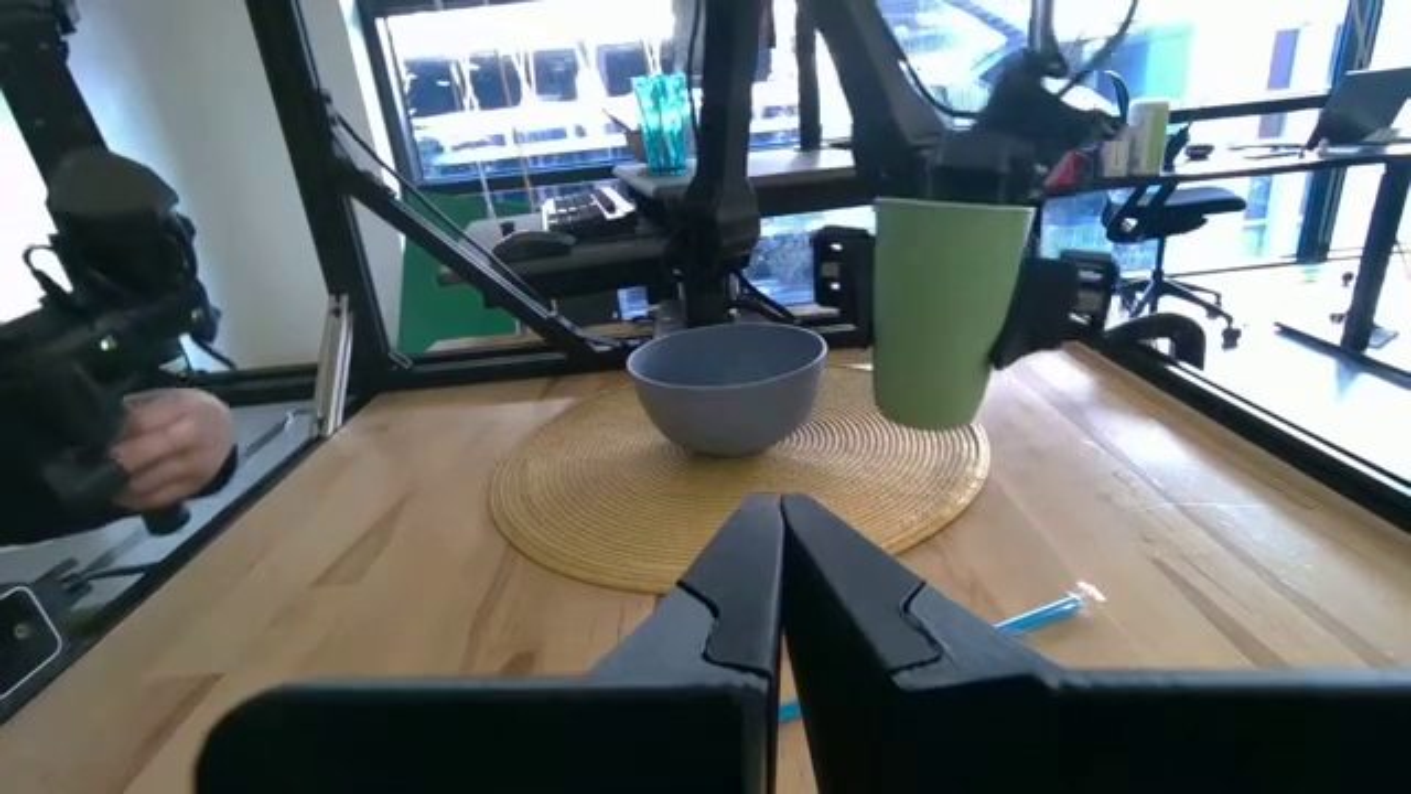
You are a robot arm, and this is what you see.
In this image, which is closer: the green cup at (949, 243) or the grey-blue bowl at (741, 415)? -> the green cup
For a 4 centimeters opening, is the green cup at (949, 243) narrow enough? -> no
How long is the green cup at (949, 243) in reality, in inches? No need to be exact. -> 5 inches
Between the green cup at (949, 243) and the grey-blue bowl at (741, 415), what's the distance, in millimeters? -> 174 millimeters
